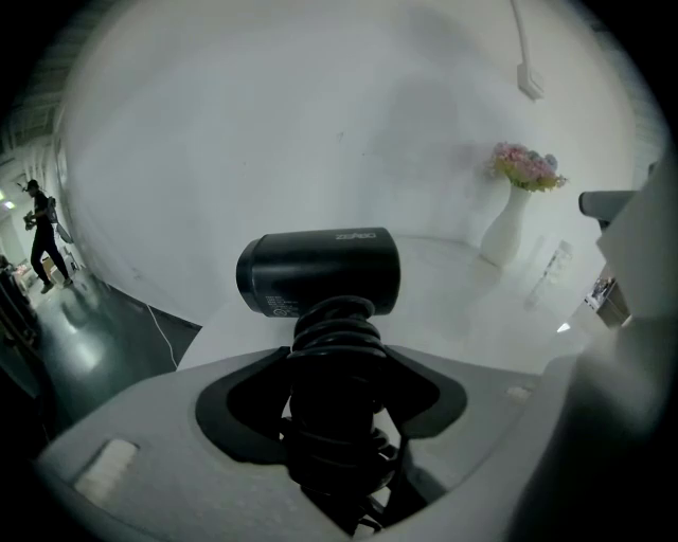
Compute the depth of the spot at pixel <189, 288> in camera coordinates. Answer in a sentence.
It's about 60.5cm away.
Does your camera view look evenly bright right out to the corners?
No, the corners are dark.
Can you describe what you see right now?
A black cylindrical object is held in front of a white table with a vase of flowers by a white wall, while a person stands off to the left.
For this image, is the point near <324, 269> less than 7.8cm away from the camera?
nope
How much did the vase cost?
I can't tell from the image.
distance camera the spot at pixel <443, 268>
Answer in a sentence.
The camera is 29.9cm from the spot at pixel <443, 268>.
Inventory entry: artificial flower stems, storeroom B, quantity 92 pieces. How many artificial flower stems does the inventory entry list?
The entry lists 92 pieces.
